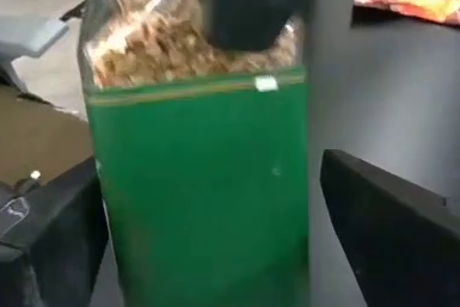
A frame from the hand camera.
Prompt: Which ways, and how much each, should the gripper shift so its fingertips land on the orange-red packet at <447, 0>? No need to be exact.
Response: right: 22 cm, up: 2 cm and forward: 26 cm

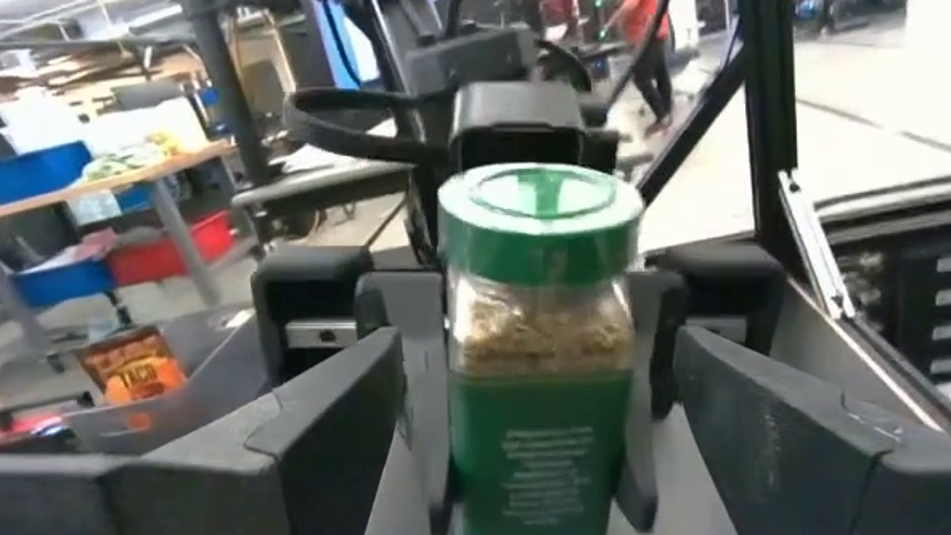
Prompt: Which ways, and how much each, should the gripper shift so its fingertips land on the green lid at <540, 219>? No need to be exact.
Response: left: 0 cm, up: 3 cm and back: 0 cm

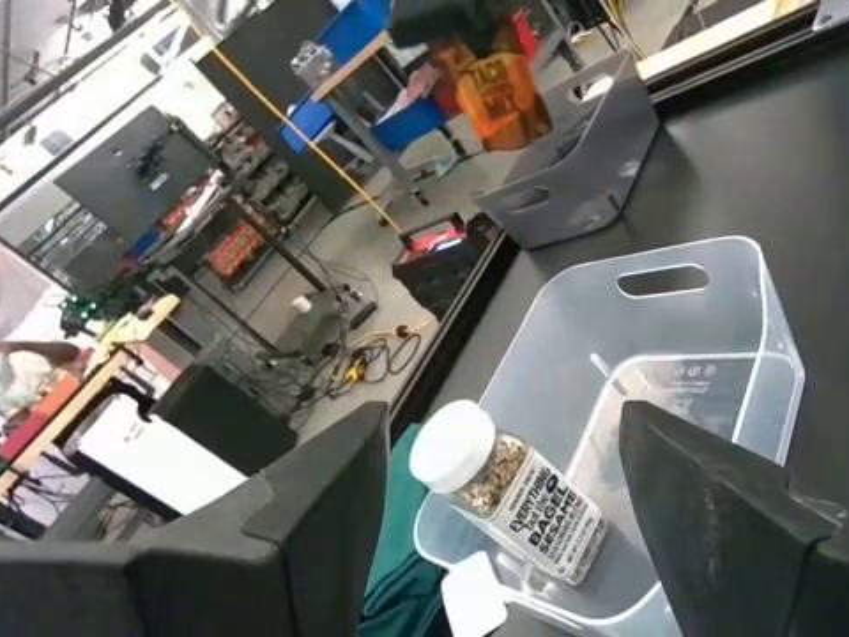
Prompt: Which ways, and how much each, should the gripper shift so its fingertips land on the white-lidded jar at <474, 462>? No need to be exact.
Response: left: 0 cm, down: 10 cm and forward: 13 cm

